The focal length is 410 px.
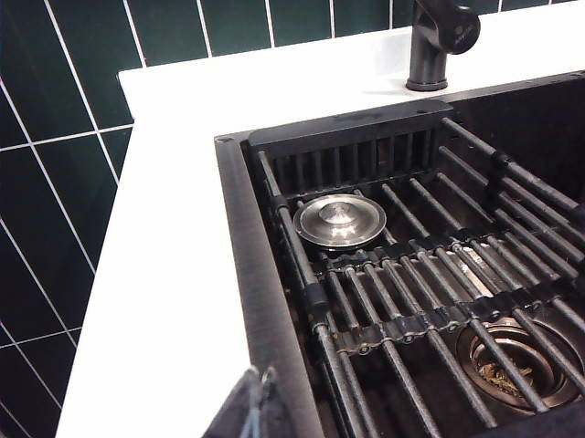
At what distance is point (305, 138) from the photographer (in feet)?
1.337

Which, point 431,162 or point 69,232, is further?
point 69,232

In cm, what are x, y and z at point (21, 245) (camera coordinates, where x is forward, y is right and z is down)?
(56.0, -37.5, 3.5)

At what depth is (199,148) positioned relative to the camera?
0.418 meters

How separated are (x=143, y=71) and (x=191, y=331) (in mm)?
379

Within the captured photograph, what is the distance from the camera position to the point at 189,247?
10.89 inches

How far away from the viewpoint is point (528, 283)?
1.038 feet

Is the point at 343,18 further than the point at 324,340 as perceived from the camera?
Yes

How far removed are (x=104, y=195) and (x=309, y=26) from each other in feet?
1.122

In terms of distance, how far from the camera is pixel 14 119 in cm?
48.0

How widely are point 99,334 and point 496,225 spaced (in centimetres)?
32.0

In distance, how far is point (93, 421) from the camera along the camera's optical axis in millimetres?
178

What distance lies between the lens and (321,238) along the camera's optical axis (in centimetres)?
36.4

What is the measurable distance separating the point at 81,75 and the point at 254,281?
38.1 centimetres

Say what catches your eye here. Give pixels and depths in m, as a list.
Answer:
- slotted black rack [411,301]: 0.308 m
- drain [507,360]: 0.261 m
- round metal stopper [340,219]: 0.377 m

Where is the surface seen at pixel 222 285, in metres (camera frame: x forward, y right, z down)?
(0.241, -0.045, 0.038)

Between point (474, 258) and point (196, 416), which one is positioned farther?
point (474, 258)

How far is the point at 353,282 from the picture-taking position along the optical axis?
33.2cm
